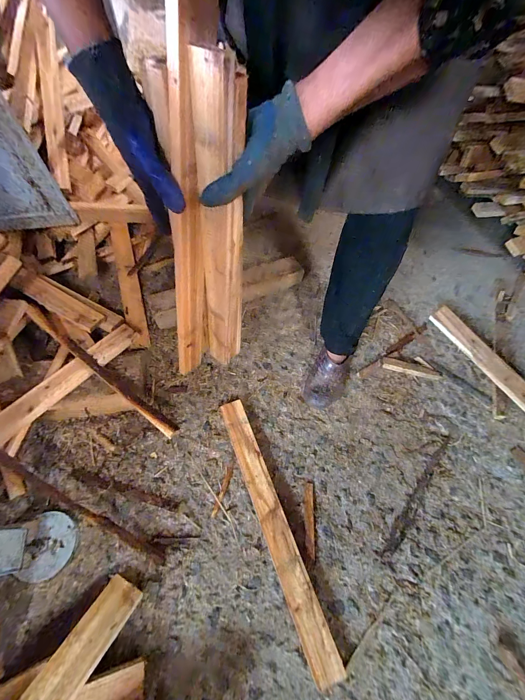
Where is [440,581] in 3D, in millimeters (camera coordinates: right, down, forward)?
(336, 439, 528)

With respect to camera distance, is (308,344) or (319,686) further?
(308,344)

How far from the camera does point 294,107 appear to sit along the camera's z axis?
31.5 cm

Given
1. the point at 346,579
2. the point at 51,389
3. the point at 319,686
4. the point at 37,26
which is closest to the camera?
the point at 319,686

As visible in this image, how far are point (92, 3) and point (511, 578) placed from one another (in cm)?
103.9

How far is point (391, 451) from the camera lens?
0.655 meters

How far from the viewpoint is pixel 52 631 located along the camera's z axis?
450 mm

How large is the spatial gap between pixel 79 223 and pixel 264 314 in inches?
23.02

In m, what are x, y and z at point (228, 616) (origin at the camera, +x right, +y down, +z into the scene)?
(-0.060, 0.468, 0.476)

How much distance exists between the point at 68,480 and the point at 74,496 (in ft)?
0.128

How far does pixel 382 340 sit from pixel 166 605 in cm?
76.2

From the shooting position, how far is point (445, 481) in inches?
24.46

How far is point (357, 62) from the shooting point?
281 mm

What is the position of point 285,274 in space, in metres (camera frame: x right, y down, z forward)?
(0.066, -0.217, 0.841)

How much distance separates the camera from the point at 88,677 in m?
0.384

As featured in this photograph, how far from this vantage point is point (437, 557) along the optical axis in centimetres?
55.1

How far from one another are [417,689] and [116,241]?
1.166m

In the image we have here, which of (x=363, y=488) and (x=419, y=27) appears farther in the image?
(x=363, y=488)

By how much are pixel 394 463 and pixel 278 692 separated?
1.470 feet

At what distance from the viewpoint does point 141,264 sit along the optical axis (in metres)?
0.852

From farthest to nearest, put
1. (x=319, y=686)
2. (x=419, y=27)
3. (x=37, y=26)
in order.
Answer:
(x=37, y=26)
(x=319, y=686)
(x=419, y=27)

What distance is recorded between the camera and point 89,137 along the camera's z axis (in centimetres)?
91.6

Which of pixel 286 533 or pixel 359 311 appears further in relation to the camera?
pixel 359 311
